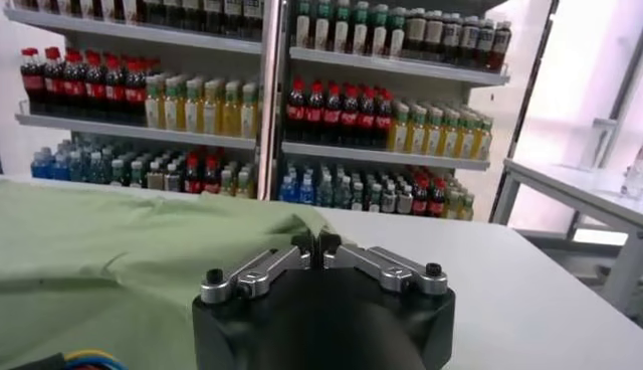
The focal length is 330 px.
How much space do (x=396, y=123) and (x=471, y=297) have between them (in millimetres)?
1058

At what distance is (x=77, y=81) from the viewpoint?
4.048 ft

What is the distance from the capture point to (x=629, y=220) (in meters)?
0.783

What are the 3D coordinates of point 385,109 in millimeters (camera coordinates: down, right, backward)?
(-322, 241, -1341)

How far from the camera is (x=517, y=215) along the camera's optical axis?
2226 mm

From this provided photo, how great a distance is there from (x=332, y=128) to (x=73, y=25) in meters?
0.996

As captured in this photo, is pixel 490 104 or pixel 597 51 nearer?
pixel 490 104

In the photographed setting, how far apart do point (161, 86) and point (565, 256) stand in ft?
8.507

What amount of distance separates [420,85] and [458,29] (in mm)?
368

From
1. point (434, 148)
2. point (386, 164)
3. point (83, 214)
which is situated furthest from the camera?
point (386, 164)

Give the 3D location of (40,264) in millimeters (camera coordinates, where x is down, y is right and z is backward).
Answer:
(69, -260, -302)

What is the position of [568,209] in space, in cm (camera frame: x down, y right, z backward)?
(13.7, 163.6, -222.6)

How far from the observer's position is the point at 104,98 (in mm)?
1258

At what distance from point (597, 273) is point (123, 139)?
109.90 inches

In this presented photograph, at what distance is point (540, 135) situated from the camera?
204.0 cm

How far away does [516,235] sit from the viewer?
553 mm

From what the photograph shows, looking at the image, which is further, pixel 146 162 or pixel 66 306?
pixel 146 162

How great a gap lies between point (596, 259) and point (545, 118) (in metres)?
1.080

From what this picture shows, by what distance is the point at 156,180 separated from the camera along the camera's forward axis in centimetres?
133.9

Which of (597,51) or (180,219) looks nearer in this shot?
(180,219)

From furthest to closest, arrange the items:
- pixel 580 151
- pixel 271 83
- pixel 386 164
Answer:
pixel 580 151 > pixel 386 164 > pixel 271 83

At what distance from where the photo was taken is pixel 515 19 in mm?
1379

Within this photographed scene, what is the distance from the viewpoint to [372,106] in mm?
1337
